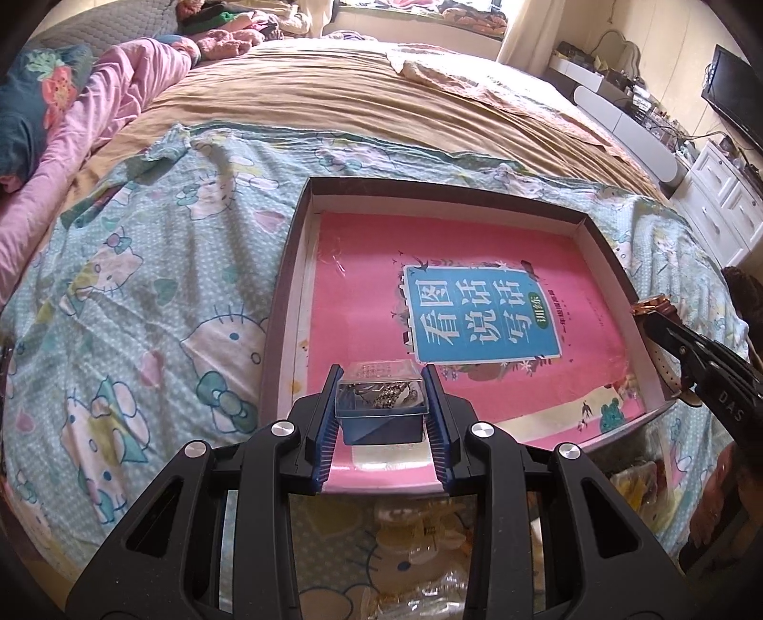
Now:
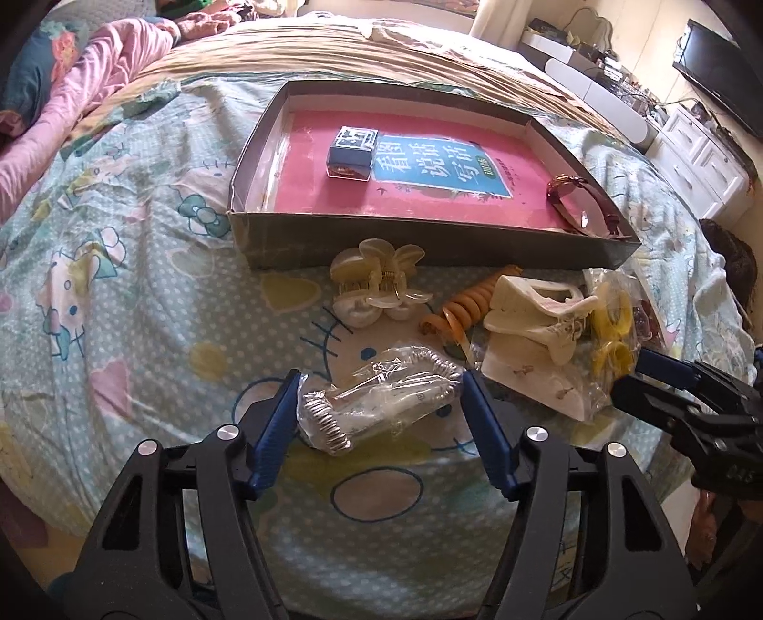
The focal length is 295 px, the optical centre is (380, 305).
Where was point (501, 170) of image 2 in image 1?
[554, 310]
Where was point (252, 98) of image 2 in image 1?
[269, 179]
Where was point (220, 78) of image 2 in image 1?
[234, 133]
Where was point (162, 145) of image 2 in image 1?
[167, 247]
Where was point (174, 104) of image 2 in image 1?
[182, 168]
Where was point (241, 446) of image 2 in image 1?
on the gripper
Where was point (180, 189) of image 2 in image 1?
[194, 358]
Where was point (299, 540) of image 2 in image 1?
out of view
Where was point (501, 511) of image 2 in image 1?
out of view
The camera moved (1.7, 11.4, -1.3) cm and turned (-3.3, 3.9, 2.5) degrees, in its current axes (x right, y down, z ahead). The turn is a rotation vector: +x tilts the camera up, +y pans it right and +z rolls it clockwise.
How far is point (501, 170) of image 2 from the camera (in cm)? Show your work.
Same point in image 1: (554, 310)
Lens distortion: too large to triangulate
Depth ~ 24.3 cm
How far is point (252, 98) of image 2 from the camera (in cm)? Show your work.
Same point in image 1: (269, 179)
Lens distortion: too large to triangulate
Depth ~ 27.7 cm
